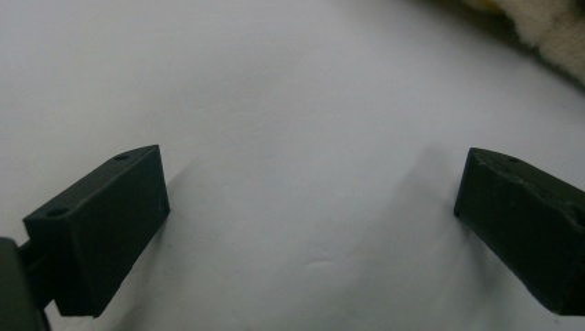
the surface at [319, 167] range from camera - 0.103 m
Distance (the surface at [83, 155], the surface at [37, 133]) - 0.020 m
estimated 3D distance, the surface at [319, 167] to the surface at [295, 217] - 0.019 m
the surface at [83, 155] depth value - 0.102 m
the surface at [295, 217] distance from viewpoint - 0.096 m
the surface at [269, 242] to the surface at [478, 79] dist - 0.106 m
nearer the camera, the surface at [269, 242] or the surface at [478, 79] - the surface at [269, 242]
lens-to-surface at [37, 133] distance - 0.105 m
